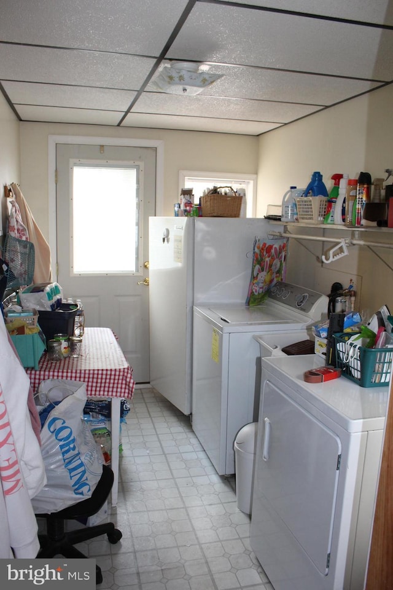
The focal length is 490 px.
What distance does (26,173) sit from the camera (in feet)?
12.9

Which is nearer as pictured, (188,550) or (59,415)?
(59,415)

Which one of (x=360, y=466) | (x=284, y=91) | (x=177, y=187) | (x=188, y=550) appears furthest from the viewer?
(x=177, y=187)

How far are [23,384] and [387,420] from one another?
954 mm

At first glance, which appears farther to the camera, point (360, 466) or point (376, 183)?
point (376, 183)

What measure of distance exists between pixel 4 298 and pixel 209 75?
1656 mm

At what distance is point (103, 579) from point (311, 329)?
166 cm

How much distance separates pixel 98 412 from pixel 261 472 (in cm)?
93

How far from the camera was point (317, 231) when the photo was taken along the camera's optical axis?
3.30 metres

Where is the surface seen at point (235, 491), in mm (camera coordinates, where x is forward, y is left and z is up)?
(2812, -226, -1135)

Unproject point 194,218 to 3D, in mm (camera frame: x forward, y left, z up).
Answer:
(3229, 10, 508)

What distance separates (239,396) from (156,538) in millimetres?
872

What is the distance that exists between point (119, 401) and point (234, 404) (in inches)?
28.1

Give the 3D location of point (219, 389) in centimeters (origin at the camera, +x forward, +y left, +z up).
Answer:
(283, -13, -55)

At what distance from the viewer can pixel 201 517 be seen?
2559 millimetres

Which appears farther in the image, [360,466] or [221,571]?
[221,571]

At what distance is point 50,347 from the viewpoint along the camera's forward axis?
8.30ft

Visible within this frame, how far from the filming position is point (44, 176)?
3.96m

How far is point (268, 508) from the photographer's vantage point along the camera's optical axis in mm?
2070

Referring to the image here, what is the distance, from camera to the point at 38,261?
3.54m

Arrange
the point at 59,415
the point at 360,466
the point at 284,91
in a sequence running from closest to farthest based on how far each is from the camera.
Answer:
1. the point at 360,466
2. the point at 59,415
3. the point at 284,91

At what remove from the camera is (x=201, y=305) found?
3.32 meters

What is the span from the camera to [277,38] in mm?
1975
